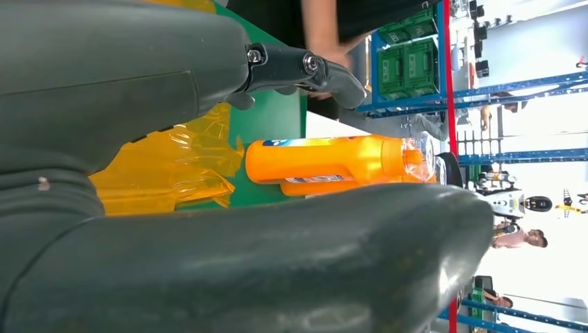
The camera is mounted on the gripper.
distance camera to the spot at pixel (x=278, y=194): 618 mm
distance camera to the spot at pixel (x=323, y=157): 459 mm
